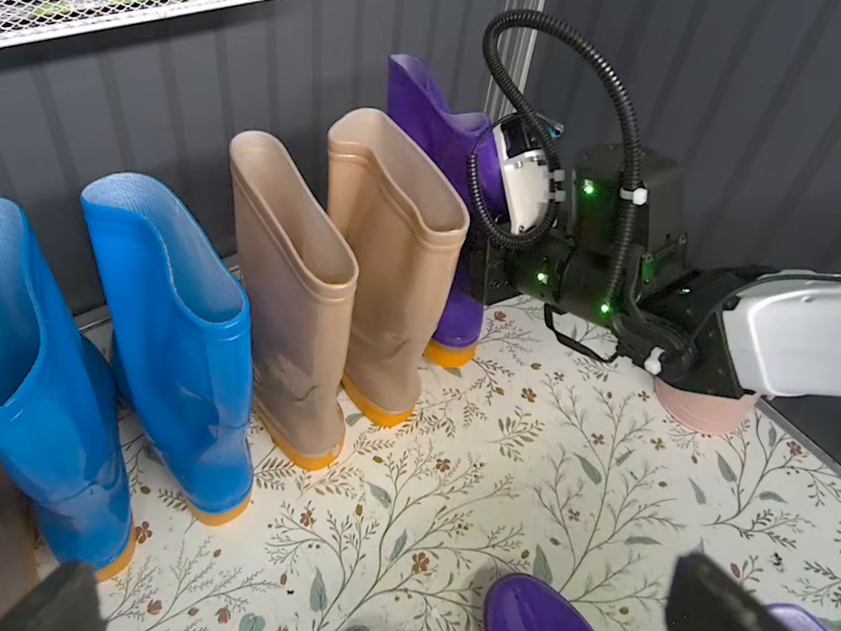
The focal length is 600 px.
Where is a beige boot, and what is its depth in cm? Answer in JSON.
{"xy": [393, 205], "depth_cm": 45.1}
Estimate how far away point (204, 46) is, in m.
0.604
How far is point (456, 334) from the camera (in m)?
0.597
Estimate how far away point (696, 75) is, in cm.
65.7
